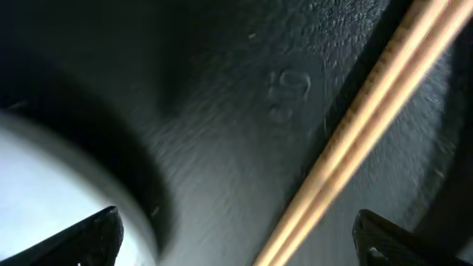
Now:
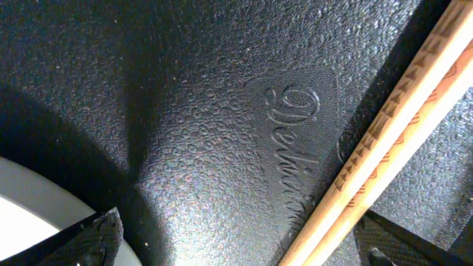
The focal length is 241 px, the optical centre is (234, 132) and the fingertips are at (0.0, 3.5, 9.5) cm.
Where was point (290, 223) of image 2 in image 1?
[284, 193]
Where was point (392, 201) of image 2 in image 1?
[370, 173]
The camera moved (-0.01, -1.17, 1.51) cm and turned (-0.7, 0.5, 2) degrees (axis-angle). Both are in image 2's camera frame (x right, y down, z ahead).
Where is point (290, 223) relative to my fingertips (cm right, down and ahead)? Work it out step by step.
In image 1: (284, 193)
Lens distortion: small
Without the rotation = (284, 193) rotated by (0.7, -0.5, -2) degrees = (284, 188)
Disparity in y = 188 - 223 = -35 px
Pixels from centre = 188 - 132 = 56 px
Depth = (focal length · move down - pixels from centre · move ahead) / disparity = (241 · (-1.17) - 56 · 1.51) / (-35) = (-281.97 - 84.56) / (-35) = -366.53 / (-35) = 10.5 cm
Right of the camera = (x - centre x) · depth / focal length = (290 - 234) · 10.5 / 241 = 2.4 cm
Down from the camera = (y - centre y) · depth / focal length = (223 - 132) · 10.5 / 241 = 4.0 cm
From the fingertips = (right, down, depth) - fingertips = (2.4, 4.0, 10.5) - (0.0, 3.5, 9.5) = (2.4, 0.5, 1.0) cm
Between the fingers? maybe
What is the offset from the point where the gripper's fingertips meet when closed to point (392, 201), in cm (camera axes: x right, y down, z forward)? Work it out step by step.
In image 1: (370, 173)
Lens distortion: small
Without the rotation = (370, 173) rotated by (0.7, -0.5, -2) degrees = (368, 165)
Disparity in y = 165 - 201 = -36 px
Pixels from centre = 165 - 132 = 33 px
Depth = (focal length · move down - pixels from centre · move ahead) / disparity = (241 · (-1.17) - 33 · 1.51) / (-36) = (-281.97 - 49.83) / (-36) = -331.8 / (-36) = 9.2 cm
Right of the camera = (x - centre x) · depth / focal length = (392 - 234) · 9.2 / 241 = 6.0 cm
Down from the camera = (y - centre y) · depth / focal length = (201 - 132) · 9.2 / 241 = 2.6 cm
From the fingertips = (right, down, depth) - fingertips = (6.0, 2.6, 9.2) - (0.0, 3.5, 9.5) = (6.0, -0.9, -0.3) cm
Between the fingers? no
